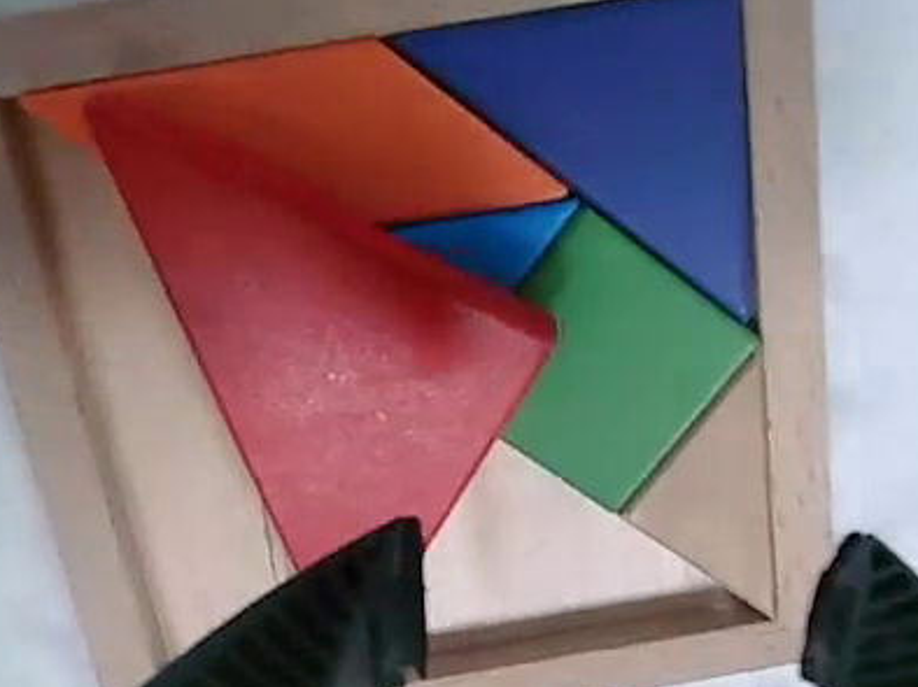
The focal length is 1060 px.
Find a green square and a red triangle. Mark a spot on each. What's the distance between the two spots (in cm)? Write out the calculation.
Green square: at (648, 350), depth ~ 16.7 cm
Red triangle: at (369, 369), depth ~ 15.5 cm
Difference across the image ~ 4.4 cm
Depth difference = 16.7 - 15.5 = 1.2 cm
Distance = sqrt(difference across the image**2 + depth difference**2) = sqrt(4.4**2 + 1.2**2) = 4.6 cm
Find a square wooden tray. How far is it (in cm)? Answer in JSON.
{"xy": [166, 543], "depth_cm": 17.5}
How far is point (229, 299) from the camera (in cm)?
15.3
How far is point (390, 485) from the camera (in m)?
0.162
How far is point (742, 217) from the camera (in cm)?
16.1
